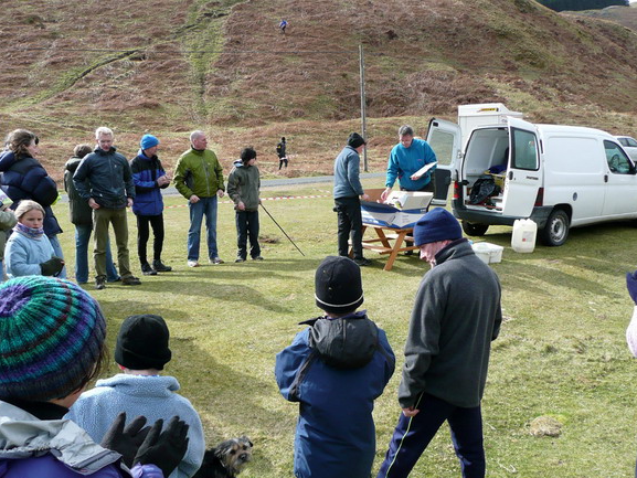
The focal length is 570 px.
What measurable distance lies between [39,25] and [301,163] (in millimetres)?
44328

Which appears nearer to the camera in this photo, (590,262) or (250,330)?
(250,330)

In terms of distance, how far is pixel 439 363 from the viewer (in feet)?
9.86

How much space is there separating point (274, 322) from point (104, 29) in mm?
62334

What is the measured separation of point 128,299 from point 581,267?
21.0 feet

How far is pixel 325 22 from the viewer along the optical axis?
199 feet

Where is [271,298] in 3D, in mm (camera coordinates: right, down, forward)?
(-587, 737, 7002)

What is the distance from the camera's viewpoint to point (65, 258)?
9.52m

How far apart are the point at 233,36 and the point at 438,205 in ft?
179

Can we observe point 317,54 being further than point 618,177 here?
Yes

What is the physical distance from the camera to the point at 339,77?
51.2m

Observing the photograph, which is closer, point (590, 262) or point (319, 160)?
point (590, 262)

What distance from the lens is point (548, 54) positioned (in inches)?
2337

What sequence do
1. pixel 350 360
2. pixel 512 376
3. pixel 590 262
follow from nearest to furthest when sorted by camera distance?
pixel 350 360 < pixel 512 376 < pixel 590 262

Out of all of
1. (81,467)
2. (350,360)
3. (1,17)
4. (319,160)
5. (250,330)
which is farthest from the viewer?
(1,17)

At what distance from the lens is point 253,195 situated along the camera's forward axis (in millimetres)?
8997

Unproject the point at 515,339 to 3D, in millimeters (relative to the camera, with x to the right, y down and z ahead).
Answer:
(1968, 1006, 5678)

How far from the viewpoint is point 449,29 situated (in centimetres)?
6251

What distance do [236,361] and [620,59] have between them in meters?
73.7

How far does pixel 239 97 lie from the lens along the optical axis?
48.0 m

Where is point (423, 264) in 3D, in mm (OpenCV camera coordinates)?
(1605, 388, 8669)

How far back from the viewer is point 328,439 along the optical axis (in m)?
2.65

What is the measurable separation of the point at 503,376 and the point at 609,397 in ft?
2.65
